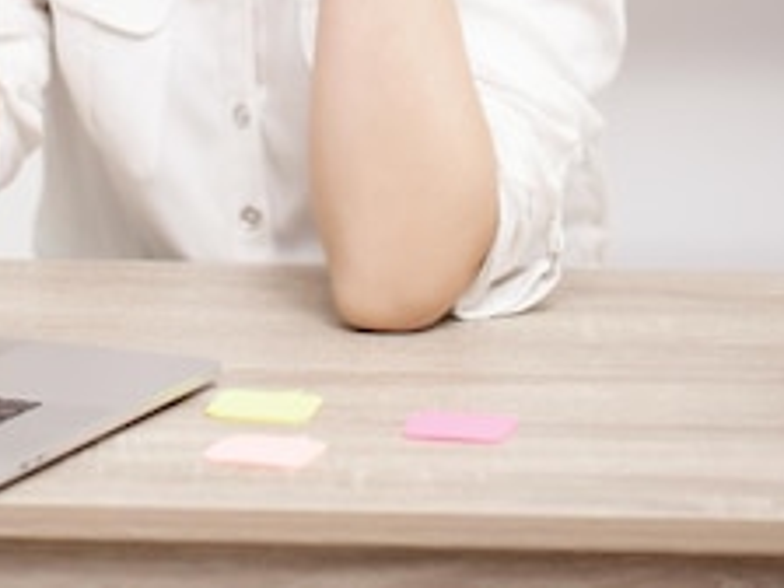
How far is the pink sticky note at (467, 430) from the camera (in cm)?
259.6
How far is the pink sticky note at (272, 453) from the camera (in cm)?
255.5
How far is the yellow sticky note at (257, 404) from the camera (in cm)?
262.5
